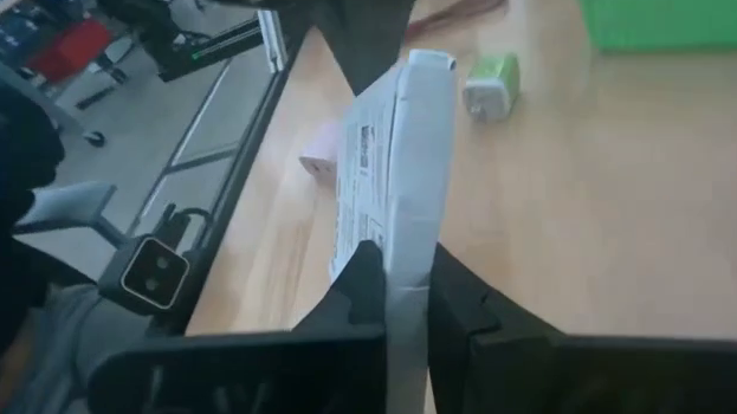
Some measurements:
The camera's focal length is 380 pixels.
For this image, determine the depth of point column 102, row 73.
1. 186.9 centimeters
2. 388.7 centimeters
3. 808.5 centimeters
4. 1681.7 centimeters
2.
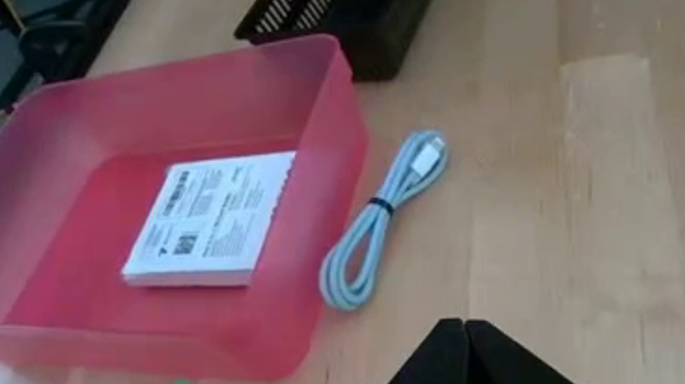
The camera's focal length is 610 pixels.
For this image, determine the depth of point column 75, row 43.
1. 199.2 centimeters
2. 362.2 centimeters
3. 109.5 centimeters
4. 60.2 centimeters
4.
